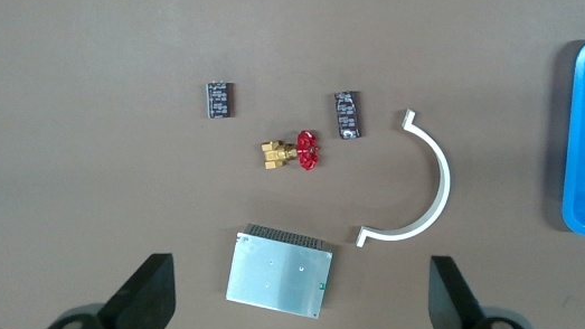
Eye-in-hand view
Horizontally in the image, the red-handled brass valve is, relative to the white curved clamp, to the left.
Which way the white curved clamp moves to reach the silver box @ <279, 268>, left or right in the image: left.
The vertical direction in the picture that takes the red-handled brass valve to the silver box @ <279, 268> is down.
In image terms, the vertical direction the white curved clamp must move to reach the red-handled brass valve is up.
